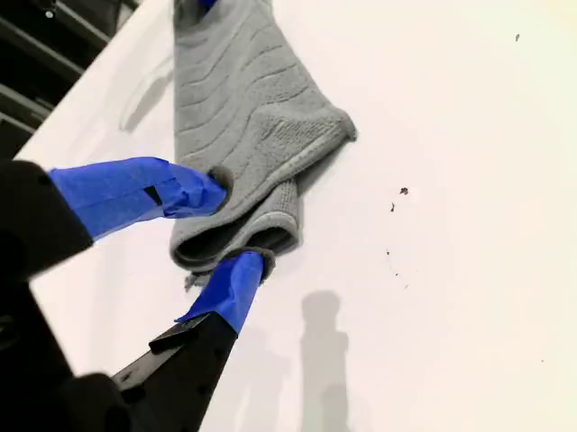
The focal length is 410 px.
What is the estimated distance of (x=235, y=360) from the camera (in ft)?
0.681

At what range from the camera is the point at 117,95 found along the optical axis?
0.462 metres

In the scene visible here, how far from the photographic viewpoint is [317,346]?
18.1 centimetres

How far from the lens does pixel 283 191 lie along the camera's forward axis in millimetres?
214

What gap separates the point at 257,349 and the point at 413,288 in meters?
0.085

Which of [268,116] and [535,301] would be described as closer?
[535,301]

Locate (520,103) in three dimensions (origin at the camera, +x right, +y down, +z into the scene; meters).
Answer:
(0.091, -0.045, 0.163)

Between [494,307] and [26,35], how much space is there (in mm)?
2218

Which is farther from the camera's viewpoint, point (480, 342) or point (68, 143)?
point (68, 143)

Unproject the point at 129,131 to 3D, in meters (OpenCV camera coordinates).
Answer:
(-0.160, -0.082, 0.403)

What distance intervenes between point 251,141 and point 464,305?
146 mm

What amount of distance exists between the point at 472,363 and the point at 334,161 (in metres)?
0.117

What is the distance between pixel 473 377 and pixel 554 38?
0.445ft

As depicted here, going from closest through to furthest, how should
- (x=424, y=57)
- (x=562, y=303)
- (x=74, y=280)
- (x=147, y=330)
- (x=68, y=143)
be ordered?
1. (x=562, y=303)
2. (x=424, y=57)
3. (x=147, y=330)
4. (x=74, y=280)
5. (x=68, y=143)

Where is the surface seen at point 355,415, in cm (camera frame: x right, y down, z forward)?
(2.5, 7.8, 15.9)

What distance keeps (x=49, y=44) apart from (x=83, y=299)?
1.980 meters

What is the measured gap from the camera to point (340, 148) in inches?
8.54

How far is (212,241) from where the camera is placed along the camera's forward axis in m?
0.232

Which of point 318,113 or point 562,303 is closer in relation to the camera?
point 562,303

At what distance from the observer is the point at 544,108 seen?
15.6cm

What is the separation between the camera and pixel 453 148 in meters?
0.175

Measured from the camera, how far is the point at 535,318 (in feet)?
0.442

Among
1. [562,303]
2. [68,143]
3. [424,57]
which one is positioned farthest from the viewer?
[68,143]
